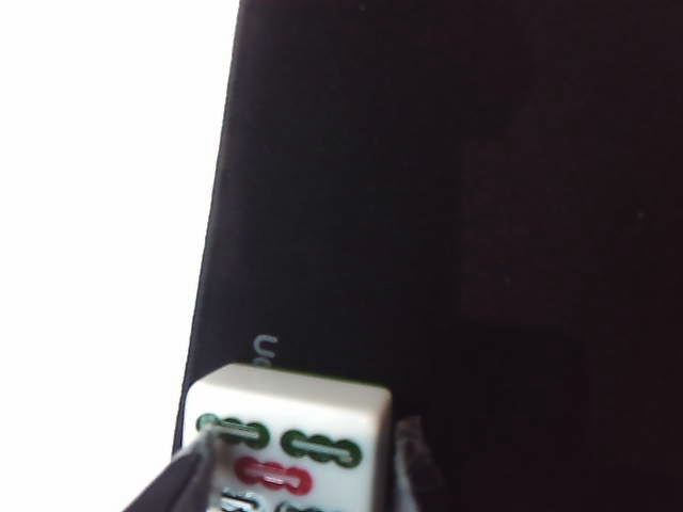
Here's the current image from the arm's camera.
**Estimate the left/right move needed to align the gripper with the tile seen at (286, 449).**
4 millimeters to the left

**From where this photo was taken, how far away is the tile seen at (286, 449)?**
100 millimeters

